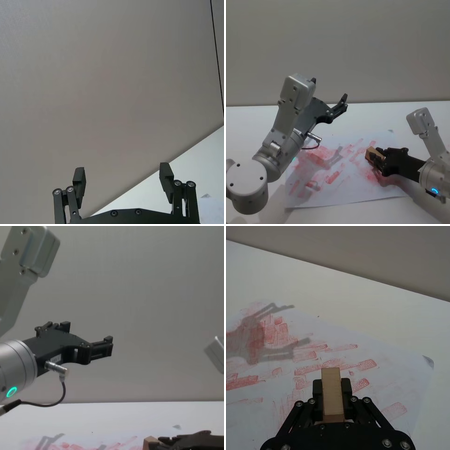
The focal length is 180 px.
measured distance the stamp located at (331, 394) to the surface at (369, 276) = 26.6 cm
distance camera to the stamp located at (331, 394) = 16.0 cm
est. distance the surface at (323, 276) to the surface at (262, 241) = 26.2 cm
depth order the surface at (323, 276) vs the surface at (352, 433) - farther = The surface at (323, 276)
the surface at (369, 276) z distance from camera = 35.6 cm
distance between the surface at (295, 353) and the surface at (352, 433) = 14.8 cm
